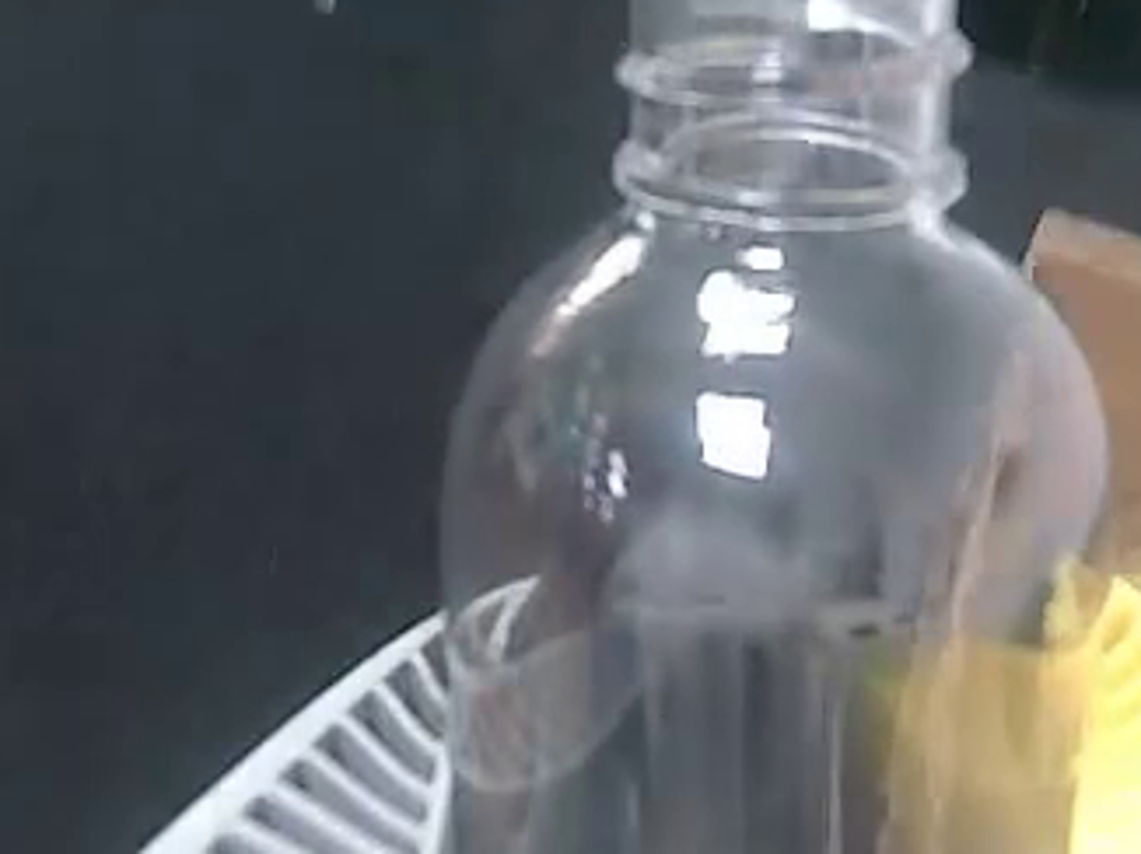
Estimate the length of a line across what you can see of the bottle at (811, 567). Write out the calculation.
True size ≈ 3.8 cm
Edges: (446, 567), (1065, 567)
Size in pixels = 1065 - 446 = 619 px
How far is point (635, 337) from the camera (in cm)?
9.1
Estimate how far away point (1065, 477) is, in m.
0.096
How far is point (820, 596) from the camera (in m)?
0.086
